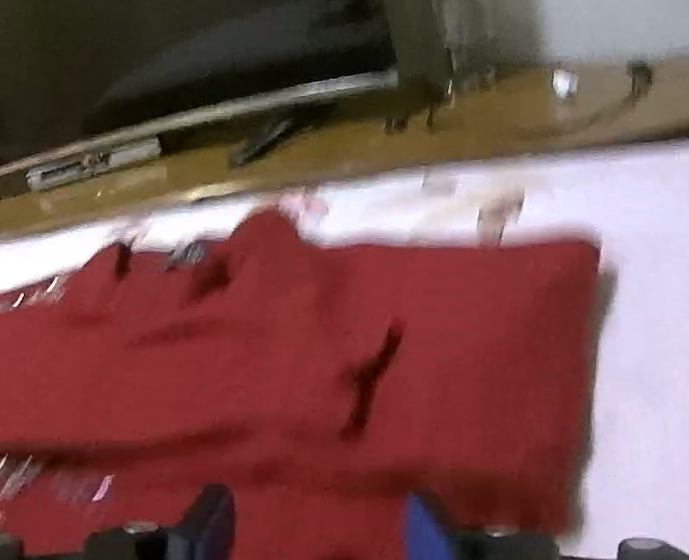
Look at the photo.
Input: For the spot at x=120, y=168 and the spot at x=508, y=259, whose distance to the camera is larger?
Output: The spot at x=120, y=168, I'd say.
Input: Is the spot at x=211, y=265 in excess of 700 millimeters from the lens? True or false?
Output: False
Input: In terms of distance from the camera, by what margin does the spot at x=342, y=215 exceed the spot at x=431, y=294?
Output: Depth difference is 120 millimeters.
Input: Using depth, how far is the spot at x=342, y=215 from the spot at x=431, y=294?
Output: roughly 136 millimeters
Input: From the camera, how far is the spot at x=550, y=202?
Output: 396 millimeters, roughly.
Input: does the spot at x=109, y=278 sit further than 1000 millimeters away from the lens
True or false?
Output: False
